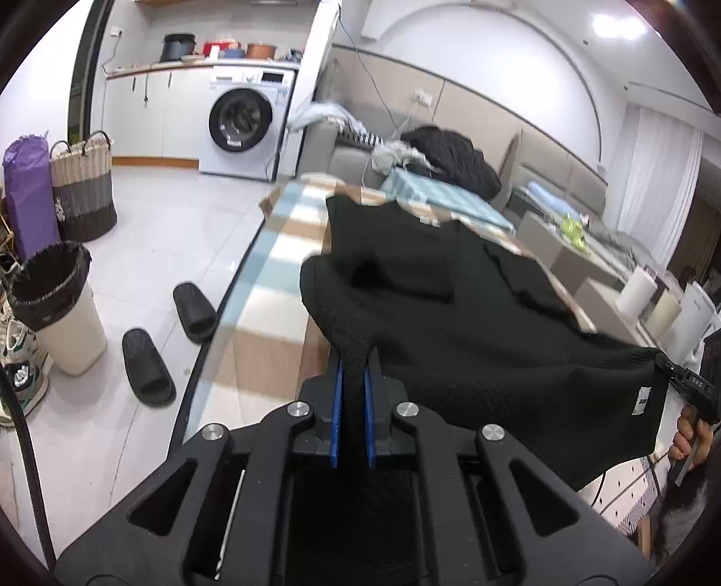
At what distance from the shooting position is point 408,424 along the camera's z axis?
7.3cm

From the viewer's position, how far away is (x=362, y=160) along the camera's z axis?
6.404 ft

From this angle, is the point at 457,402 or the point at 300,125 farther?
the point at 300,125

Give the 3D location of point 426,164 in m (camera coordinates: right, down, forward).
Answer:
(0.552, -0.901, 1.890)

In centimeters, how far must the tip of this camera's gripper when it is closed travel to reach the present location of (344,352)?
1.1

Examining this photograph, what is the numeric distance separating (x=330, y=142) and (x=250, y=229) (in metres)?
0.898

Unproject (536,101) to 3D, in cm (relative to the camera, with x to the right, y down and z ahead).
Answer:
(238.7, -237.4, 239.7)

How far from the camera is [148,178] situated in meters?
1.978

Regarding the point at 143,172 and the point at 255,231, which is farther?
the point at 143,172

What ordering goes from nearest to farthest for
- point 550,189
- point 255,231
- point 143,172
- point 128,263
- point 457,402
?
point 457,402, point 128,263, point 255,231, point 143,172, point 550,189

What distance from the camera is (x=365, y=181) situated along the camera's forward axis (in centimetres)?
201.7

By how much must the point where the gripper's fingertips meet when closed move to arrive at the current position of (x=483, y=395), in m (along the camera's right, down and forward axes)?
(0.084, 0.035, 0.023)

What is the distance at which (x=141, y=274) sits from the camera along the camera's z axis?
3.475 ft

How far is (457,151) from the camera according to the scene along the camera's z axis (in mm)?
2036

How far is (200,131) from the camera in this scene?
6.998ft

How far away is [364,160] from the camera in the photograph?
6.395ft

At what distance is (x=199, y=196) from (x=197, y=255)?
2.843ft

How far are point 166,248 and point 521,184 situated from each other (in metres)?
3.706

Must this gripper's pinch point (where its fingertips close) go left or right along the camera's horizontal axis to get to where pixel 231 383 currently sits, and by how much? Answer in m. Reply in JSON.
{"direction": "left", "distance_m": 0.111}

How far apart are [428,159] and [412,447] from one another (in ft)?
7.350

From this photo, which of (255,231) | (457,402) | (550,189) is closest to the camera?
(457,402)

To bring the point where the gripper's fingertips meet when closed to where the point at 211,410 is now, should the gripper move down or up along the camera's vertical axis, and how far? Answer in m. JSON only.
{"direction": "down", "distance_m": 0.074}

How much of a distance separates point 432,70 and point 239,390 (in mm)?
3480

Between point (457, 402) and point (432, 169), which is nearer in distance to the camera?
point (457, 402)

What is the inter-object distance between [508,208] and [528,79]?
1844mm

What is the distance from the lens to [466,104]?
2.575m

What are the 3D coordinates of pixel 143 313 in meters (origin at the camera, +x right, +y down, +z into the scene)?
(-0.845, 0.114, 0.892)
